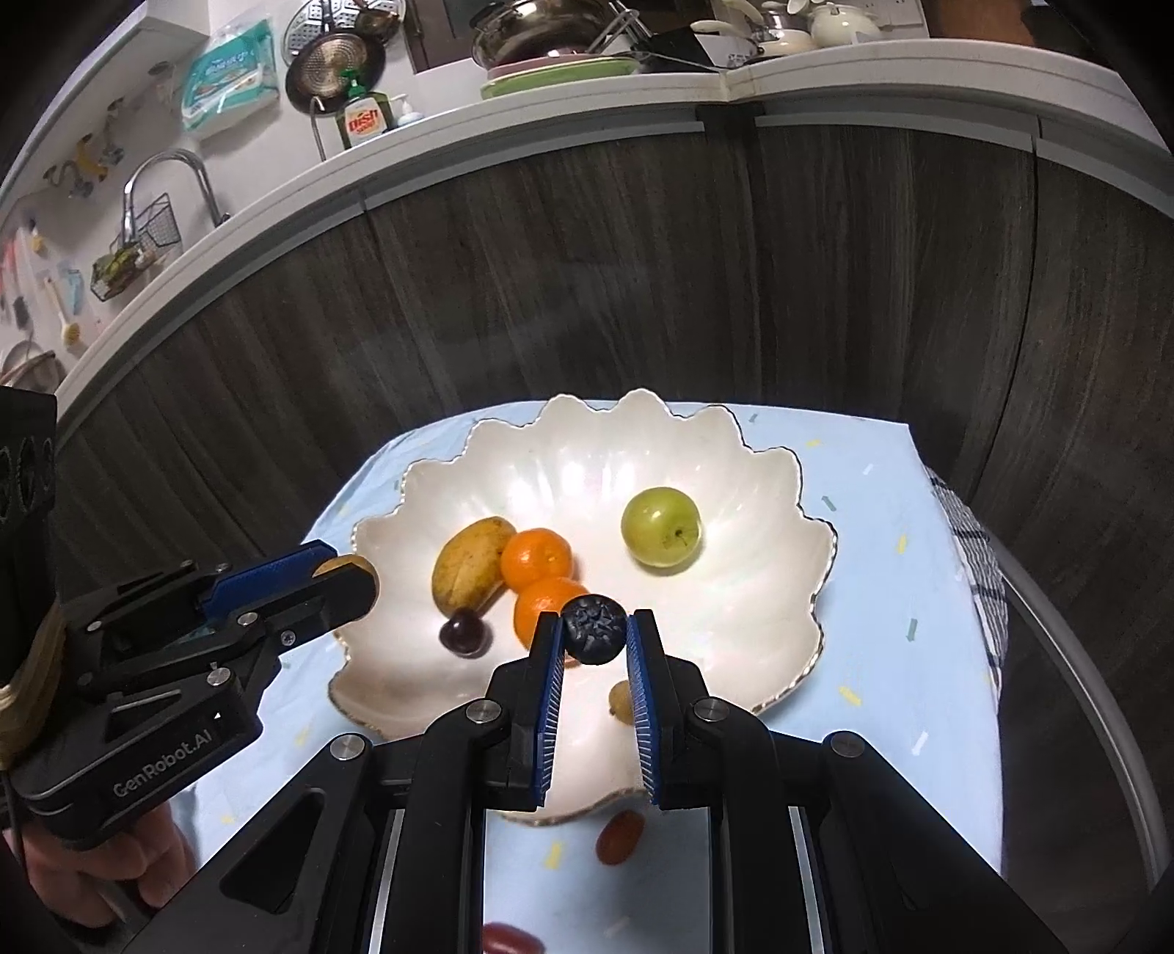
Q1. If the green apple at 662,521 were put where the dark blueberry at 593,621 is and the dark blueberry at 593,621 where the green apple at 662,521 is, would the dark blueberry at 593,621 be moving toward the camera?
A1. No

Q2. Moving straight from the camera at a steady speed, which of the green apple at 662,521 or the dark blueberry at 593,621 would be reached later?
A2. The green apple

